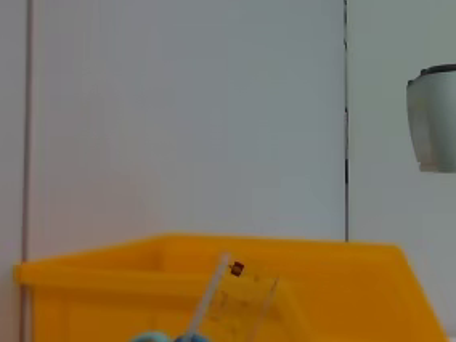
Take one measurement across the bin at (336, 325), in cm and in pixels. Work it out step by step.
Real size ≈ 24.0 cm
Edge pixels: (33, 321), (442, 333)
Size in pixels = √((442 − 33)² + (333 − 321)²) = 409 px
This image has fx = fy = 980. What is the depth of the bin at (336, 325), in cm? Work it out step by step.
Distance = focal length × real size ÷ size in pixels = 980 × 24.0 ÷ 409 = 57.5 cm
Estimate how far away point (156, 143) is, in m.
0.688
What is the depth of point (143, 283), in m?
0.532
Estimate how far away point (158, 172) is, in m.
0.689
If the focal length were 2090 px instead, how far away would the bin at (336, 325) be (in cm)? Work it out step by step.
Distance = focal length × real size ÷ size in pixels = 2090 × 24.0 ÷ 409 = 122.6 cm
